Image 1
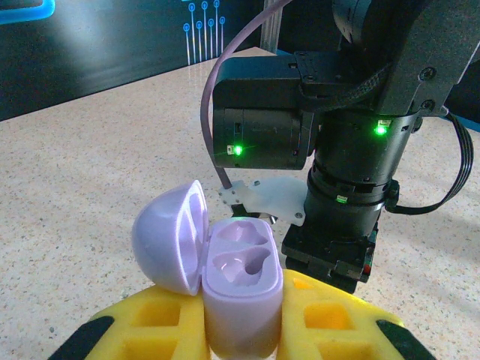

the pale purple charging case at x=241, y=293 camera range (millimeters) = 64
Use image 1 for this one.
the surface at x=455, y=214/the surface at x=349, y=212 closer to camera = surface at x=349, y=212
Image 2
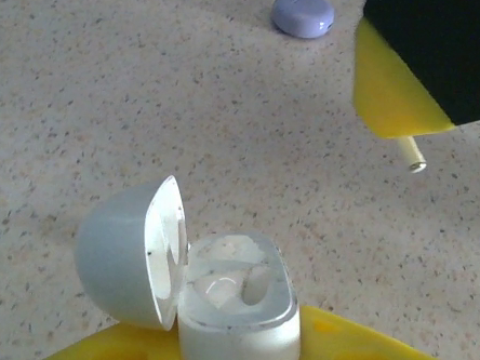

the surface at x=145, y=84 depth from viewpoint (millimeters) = 273
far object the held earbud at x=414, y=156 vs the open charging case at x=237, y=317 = held earbud
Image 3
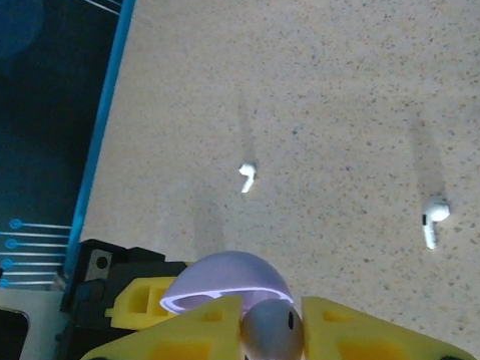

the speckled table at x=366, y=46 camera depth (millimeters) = 320
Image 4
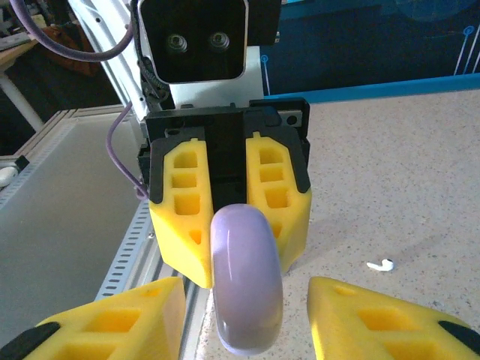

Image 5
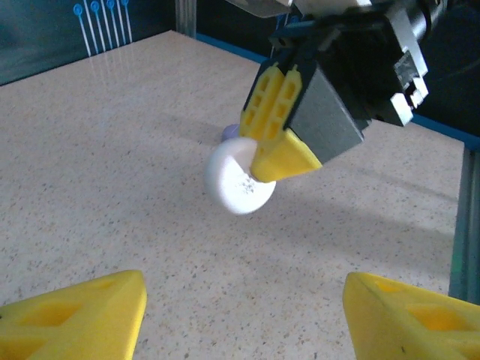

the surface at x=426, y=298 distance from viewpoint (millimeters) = 69
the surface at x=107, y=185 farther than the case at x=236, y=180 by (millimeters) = 185
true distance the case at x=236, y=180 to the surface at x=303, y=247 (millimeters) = 186
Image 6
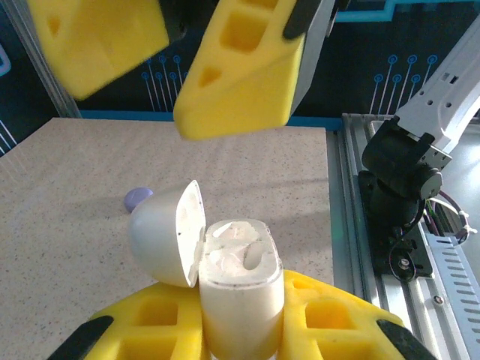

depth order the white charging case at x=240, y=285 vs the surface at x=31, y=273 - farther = surface at x=31, y=273
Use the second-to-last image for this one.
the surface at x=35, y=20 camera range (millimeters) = 490
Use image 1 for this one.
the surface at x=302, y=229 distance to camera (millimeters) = 233
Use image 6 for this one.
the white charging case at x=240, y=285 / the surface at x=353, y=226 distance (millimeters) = 424
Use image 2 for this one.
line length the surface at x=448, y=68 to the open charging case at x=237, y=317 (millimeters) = 70
